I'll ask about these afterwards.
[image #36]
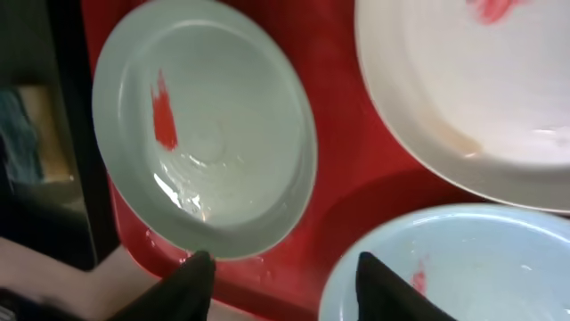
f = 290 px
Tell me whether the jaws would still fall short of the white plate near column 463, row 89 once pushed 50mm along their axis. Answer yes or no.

Yes

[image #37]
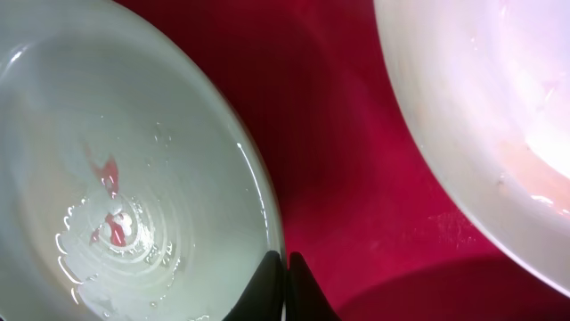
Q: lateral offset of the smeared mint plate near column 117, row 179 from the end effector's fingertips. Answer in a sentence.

Laterally, the smeared mint plate near column 117, row 179 lies away from the gripper tips by 72mm left.

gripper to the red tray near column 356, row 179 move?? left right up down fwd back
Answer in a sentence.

The arm brings its fingertips to the red tray near column 356, row 179 by translating the gripper 24mm right, 26mm up and 11mm forward.

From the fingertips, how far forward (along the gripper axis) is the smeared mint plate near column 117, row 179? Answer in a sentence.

The axial distance from the jaws to the smeared mint plate near column 117, row 179 is 38mm.

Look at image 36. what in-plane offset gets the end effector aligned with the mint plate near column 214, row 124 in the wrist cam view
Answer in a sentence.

The alignment correction needed for the mint plate near column 214, row 124 in the gripper's own frame is 52mm left and 4mm up.

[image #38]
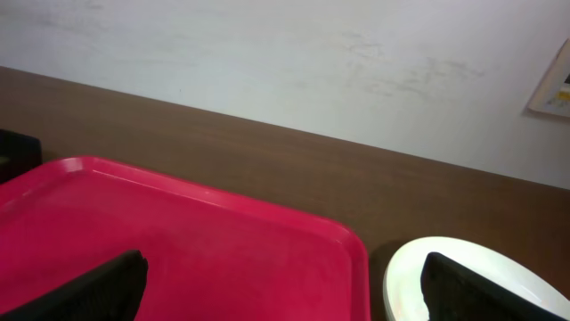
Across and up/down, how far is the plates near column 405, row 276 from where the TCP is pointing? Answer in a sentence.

You point straight at the plates near column 405, row 276 after moving 126mm right and 162mm down.

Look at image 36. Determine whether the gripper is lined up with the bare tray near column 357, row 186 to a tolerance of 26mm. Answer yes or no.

No

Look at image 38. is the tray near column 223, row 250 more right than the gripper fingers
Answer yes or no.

No

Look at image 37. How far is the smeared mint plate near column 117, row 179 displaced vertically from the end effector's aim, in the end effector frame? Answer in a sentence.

The gripper's vertical error to the smeared mint plate near column 117, row 179, expressed in its own frame, is 11mm up.

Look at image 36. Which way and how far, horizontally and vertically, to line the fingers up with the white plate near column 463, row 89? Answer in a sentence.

Lining the jaws up with the white plate near column 463, row 89 requires a translation of 95mm right and 42mm up.

